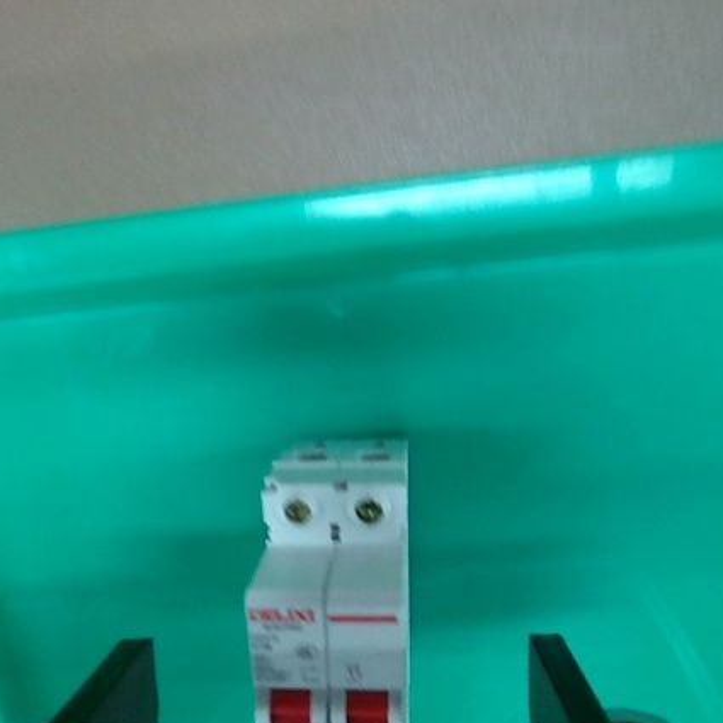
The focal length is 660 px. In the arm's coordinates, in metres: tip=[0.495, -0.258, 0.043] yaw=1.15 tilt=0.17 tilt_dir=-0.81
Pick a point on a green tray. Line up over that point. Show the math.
Green tray: pixel (643, 361)
Going straight down, the gripper lands at: (341, 650)
Error right in the picture ≈ 0.086 m
Error up in the picture ≈ 0.063 m
Picture right, in the arm's axes = (cos(yaw), sin(yaw)) = (cos(1.15), sin(1.15)) = (0.408, 0.913)
Picture up, in the arm's axes = (-sin(yaw), cos(yaw)) = (-0.913, 0.408)
Move = error right * picture right + error up * picture up = 0.086 * (0.408, 0.913) + 0.063 * (-0.913, 0.408) = (-0.022, 0.104) m
Target = tip + move = (0.495, -0.258) + (-0.022, 0.104) = (0.473, -0.154) m
Distance to move = sqrt((-0.022)^2 + 0.104^2) = 0.106 m
Lined up already (within 0.02 m)? 0.106 >= 0.02, so no
